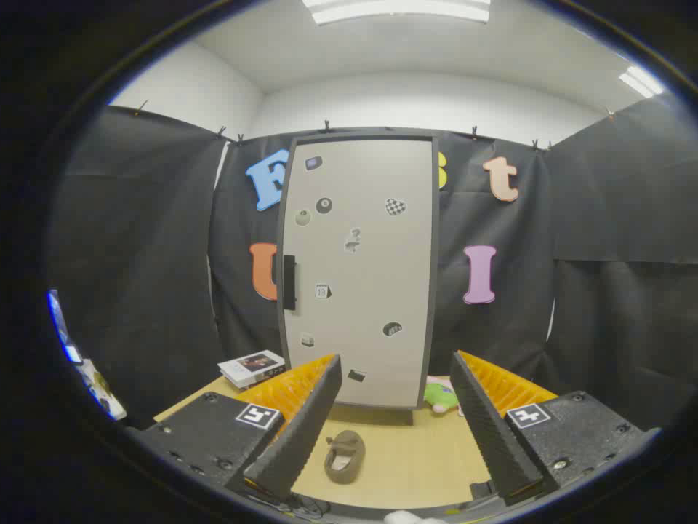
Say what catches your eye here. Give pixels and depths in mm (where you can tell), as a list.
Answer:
- green soft toy (441, 397): 598 mm
- shoe cabinet (359, 269): 551 mm
- desk (421, 466)
- dark handle (289, 282): 591 mm
- flat printed box (252, 367): 773 mm

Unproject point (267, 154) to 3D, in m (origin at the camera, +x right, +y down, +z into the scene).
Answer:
(-0.510, -0.708, 1.177)

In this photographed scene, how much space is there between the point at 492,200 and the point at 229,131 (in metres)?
1.692

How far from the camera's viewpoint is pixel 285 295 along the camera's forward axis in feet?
1.950

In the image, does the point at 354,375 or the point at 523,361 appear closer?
the point at 354,375

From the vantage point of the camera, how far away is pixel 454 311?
0.979 m

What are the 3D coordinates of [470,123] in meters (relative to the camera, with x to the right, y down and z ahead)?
(0.656, -0.946, 0.991)

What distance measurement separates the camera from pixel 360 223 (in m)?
0.547

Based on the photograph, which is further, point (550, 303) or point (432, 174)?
point (550, 303)

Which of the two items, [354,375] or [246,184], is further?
[246,184]

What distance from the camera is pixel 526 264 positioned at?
35.29 inches

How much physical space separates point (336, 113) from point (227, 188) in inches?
33.15

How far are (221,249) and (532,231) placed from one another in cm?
162.8

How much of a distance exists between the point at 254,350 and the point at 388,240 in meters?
1.041

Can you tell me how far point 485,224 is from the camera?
0.959m

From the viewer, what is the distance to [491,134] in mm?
955

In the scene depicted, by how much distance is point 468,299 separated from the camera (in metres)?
0.959

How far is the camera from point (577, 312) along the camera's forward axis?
25.31 inches
